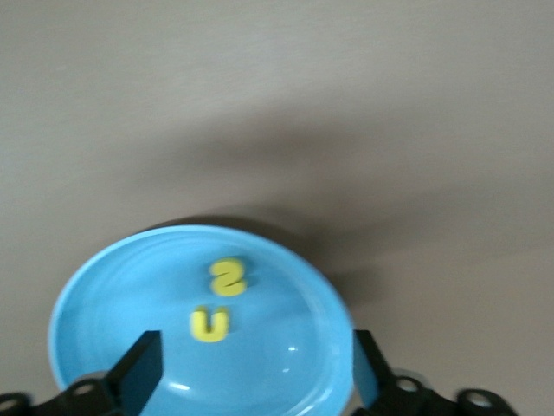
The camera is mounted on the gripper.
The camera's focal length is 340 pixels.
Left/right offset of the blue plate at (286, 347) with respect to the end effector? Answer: 15 mm to the right
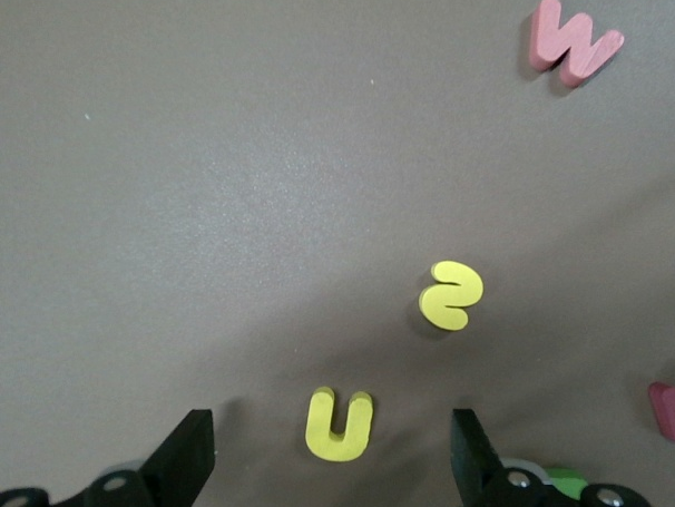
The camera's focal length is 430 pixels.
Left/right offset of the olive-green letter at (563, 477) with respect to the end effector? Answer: 86 mm to the right
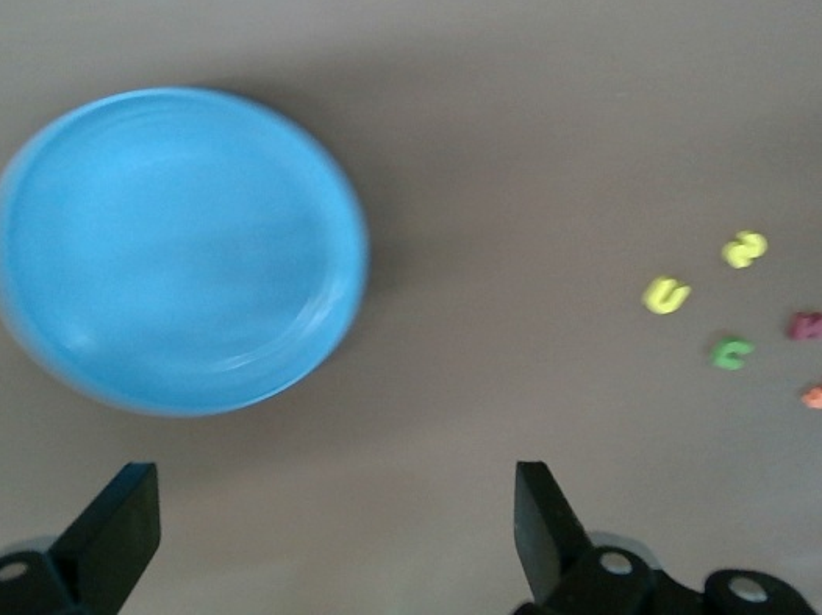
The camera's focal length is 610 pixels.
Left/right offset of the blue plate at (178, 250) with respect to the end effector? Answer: 105 mm to the left
